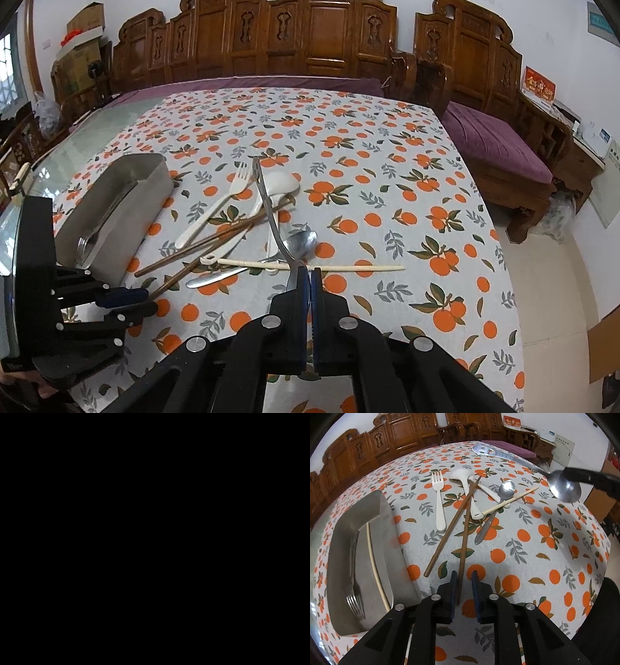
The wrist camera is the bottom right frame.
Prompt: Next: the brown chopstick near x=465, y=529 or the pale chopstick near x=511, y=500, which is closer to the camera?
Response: the brown chopstick

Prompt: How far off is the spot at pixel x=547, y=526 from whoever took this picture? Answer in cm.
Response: 16.5 cm

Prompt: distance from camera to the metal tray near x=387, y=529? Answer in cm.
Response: 12.2 cm

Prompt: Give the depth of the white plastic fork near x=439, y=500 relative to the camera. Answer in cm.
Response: 19.5 cm

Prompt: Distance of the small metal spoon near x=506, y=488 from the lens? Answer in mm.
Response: 179 mm

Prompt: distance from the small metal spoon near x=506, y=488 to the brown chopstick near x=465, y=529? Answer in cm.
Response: 10.4 cm

